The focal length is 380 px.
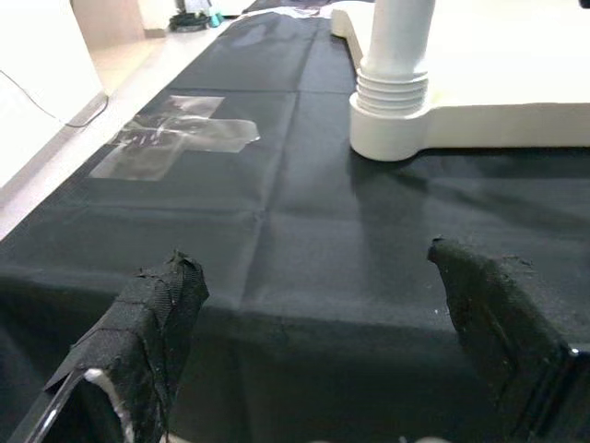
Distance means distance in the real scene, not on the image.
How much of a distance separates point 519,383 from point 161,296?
0.231 feet

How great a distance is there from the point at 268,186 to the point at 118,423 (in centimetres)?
22.4

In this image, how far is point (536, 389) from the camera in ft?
0.210

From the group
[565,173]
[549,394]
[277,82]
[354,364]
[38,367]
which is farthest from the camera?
[277,82]

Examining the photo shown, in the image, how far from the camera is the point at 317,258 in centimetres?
22.0

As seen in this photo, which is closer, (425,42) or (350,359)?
(350,359)

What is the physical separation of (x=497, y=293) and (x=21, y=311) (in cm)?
24.2

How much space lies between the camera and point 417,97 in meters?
0.268

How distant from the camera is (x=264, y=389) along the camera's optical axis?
0.204 m

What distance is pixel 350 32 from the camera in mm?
487

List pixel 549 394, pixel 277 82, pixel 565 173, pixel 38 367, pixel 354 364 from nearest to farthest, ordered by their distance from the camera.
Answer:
pixel 549 394
pixel 354 364
pixel 38 367
pixel 565 173
pixel 277 82

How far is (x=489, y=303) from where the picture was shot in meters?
0.078

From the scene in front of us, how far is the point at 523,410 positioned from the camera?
0.068 m

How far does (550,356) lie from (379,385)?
5.42 inches

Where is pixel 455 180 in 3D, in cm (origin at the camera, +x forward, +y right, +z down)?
(27.3, 11.4, -3.4)

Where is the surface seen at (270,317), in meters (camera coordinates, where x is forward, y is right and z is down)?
(0.193, -0.015, 0.046)

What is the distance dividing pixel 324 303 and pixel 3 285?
18.2cm

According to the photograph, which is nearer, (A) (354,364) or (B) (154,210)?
(A) (354,364)

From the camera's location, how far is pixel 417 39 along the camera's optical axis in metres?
0.246

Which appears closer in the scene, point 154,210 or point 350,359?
point 350,359

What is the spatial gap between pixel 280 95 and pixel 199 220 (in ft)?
0.700

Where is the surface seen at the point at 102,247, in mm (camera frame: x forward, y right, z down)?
(234, -123, 13)

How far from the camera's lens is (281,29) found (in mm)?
607
